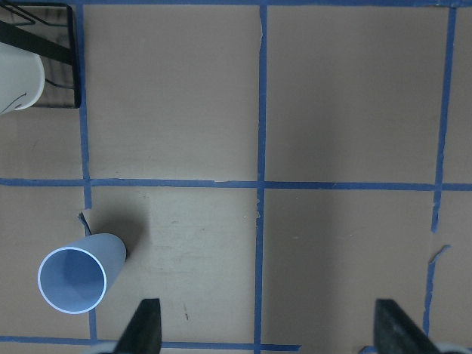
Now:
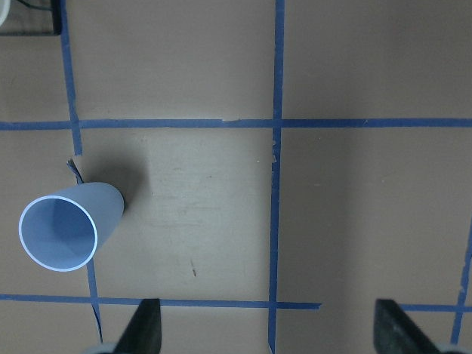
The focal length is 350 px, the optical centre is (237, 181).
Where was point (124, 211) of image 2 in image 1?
[126, 259]
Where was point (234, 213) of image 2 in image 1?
[223, 262]
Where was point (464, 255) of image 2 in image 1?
[424, 300]
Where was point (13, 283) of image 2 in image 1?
[18, 325]
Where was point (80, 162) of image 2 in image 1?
[89, 215]
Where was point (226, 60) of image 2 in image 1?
[219, 133]
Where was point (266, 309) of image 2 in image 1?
[252, 351]
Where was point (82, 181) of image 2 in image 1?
[90, 232]
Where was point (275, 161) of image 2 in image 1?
[259, 216]
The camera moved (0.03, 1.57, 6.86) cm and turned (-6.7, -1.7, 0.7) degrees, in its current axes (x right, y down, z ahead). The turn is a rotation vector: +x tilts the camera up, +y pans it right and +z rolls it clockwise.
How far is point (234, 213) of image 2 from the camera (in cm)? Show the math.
Same point in image 1: (223, 262)
Lens distortion: small
With the camera's turn undone = (223, 262) rotated by (6.7, 1.7, -0.7) degrees = (234, 220)
Shift in y = 220 - 213 = 7 px, too small to triangulate
Estimated depth ~ 43.3 cm
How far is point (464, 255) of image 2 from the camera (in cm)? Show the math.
Same point in image 1: (424, 300)
Lens distortion: small
With the camera's turn undone = (424, 300) rotated by (6.7, 1.7, -0.7) degrees = (433, 255)
Shift in x = 433 - 464 = -31 px
Pixels from centre = 433 - 237 = 196 px
Depth = (focal length * move right - pixels from centre * move ahead) / shift = (350 * 0.03 - 196 * 6.86) / (-31) = (10.5 - 1344.56) / (-31) = -1334.06 / (-31) = 43.0 cm
